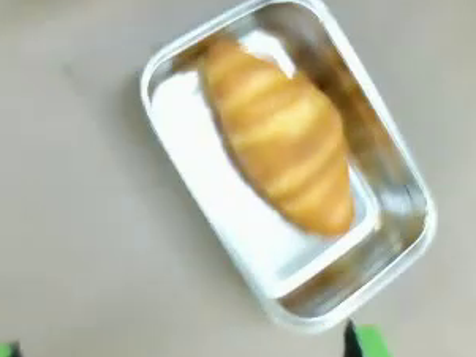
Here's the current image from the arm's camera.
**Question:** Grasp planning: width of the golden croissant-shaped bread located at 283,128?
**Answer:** ~7.0 centimetres

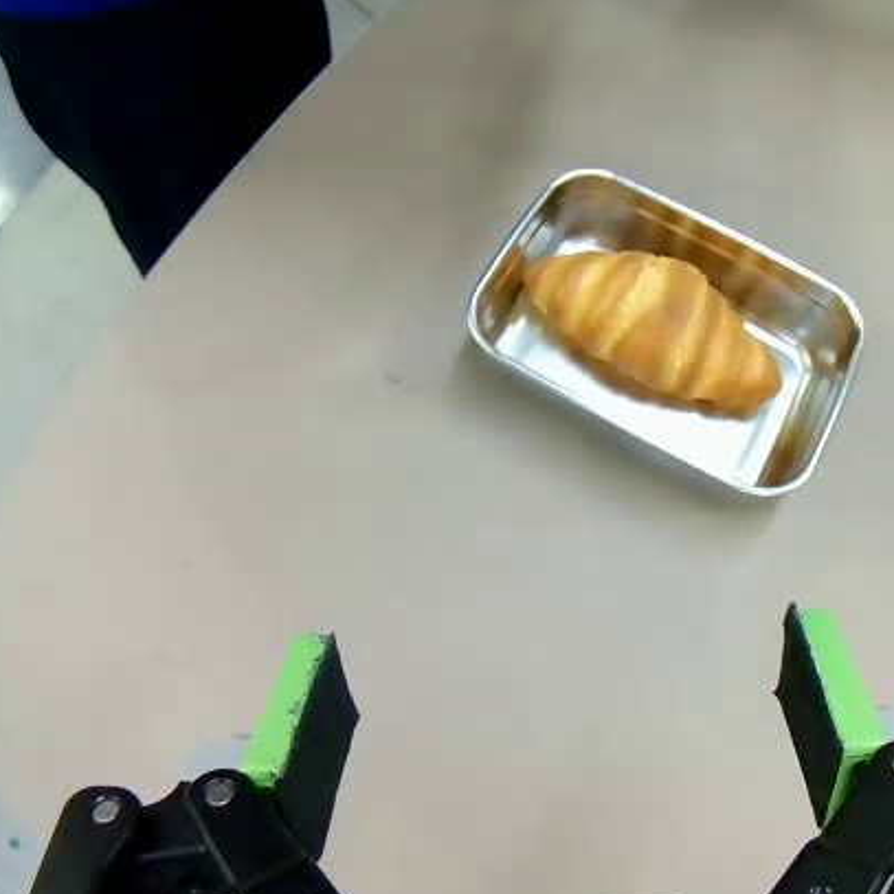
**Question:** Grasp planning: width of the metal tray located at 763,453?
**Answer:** ~12.0 centimetres

